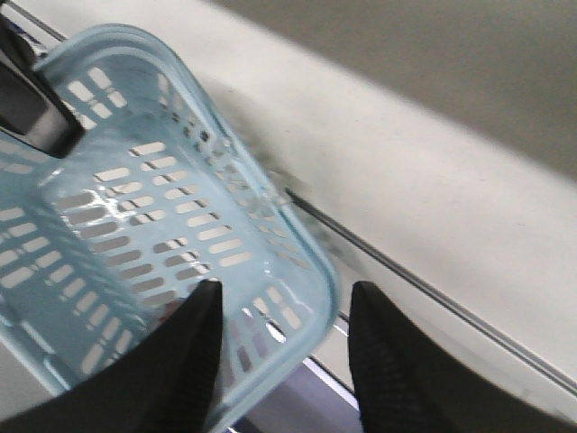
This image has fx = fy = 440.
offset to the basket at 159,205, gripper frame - 4.8 inches to the left, 3.6 inches down, 12.0 inches forward.
